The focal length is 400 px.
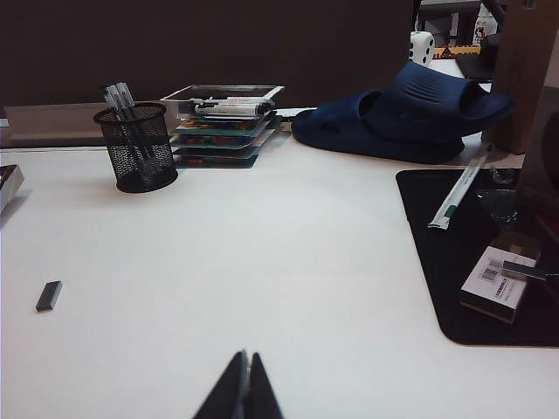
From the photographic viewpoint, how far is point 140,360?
0.942ft

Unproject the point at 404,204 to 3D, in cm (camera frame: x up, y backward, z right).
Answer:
(0.4, -44.7, 13.5)

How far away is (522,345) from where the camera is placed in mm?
273

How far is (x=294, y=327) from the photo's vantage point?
30.3 centimetres

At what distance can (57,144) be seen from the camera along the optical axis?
2.424 feet

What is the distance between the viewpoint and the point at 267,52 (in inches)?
27.89

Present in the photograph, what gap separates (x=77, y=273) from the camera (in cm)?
38.4

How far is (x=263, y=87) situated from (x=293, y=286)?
0.397m

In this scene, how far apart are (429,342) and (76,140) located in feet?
2.371

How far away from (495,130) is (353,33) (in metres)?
0.282

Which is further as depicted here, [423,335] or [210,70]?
[210,70]

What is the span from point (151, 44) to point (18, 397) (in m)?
0.630

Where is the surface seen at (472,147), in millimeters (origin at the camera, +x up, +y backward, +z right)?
(87, -577, 271)

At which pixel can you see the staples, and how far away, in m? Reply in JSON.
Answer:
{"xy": [49, 296], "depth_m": 0.352}

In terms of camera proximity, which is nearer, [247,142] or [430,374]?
[430,374]

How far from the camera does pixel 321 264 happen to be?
36.8 cm

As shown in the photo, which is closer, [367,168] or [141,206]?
[141,206]

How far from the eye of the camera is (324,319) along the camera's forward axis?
0.309 meters
